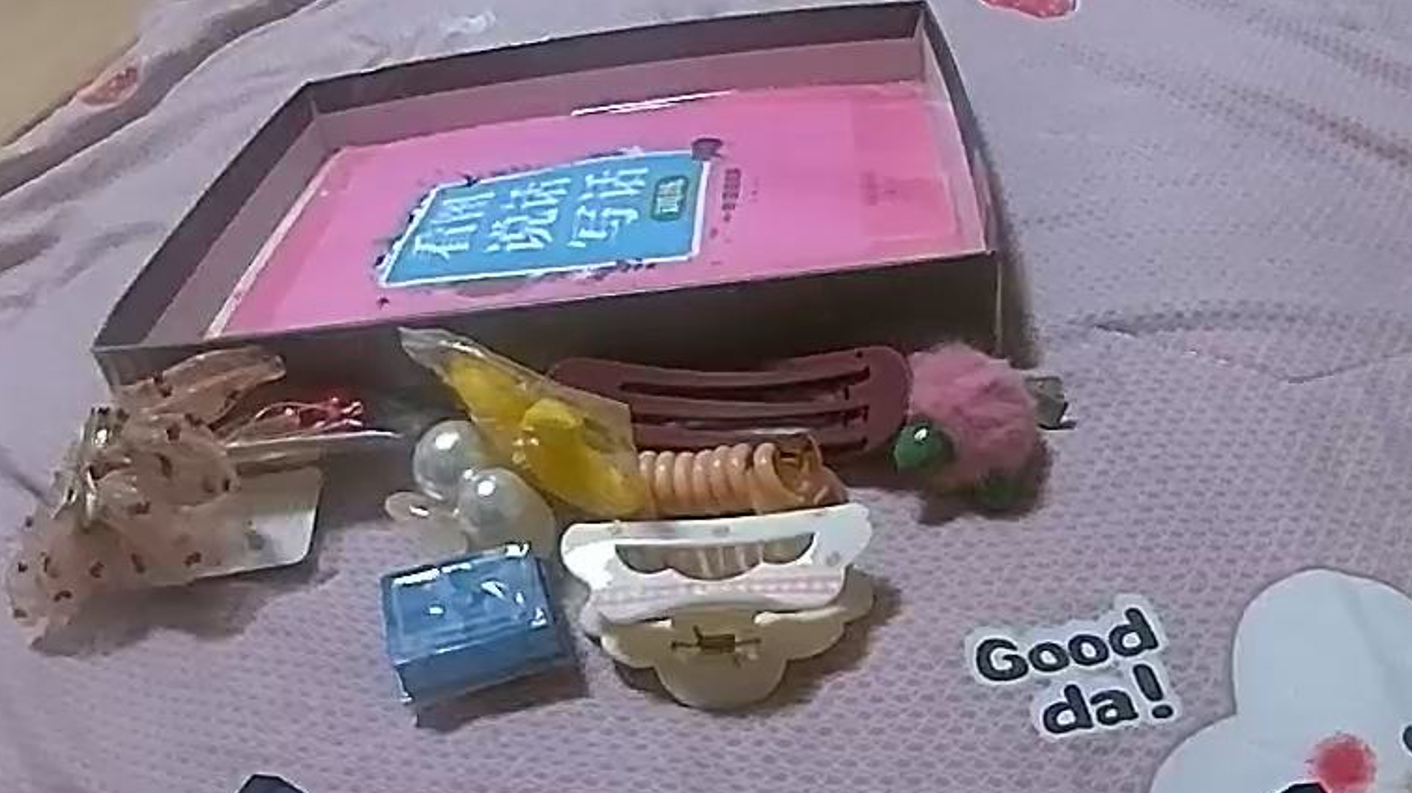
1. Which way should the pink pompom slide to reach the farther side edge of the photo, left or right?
left
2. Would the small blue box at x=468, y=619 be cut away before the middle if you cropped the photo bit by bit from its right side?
no
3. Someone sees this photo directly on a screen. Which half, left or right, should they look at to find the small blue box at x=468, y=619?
left
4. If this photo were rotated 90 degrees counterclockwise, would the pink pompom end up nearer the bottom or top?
top
